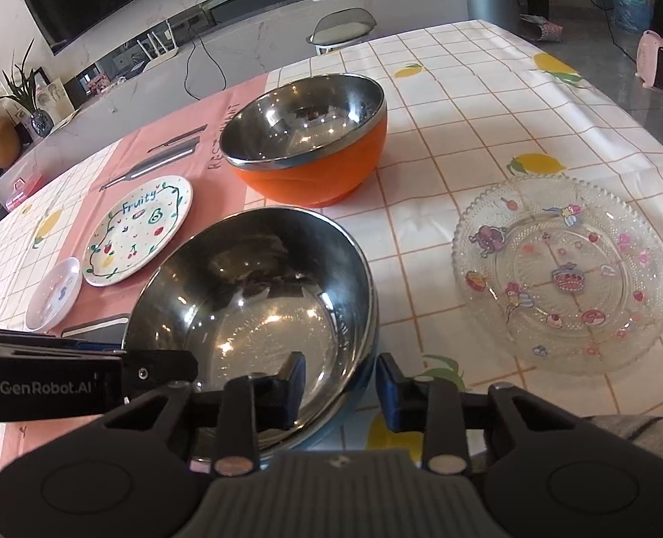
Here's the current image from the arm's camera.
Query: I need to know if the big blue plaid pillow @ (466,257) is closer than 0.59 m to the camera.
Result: not in frame
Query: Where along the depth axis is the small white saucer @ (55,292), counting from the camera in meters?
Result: 0.319 m
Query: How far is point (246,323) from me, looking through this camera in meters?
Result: 0.189 m
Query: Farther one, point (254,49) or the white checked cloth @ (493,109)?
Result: point (254,49)
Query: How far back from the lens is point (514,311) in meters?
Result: 0.187 m
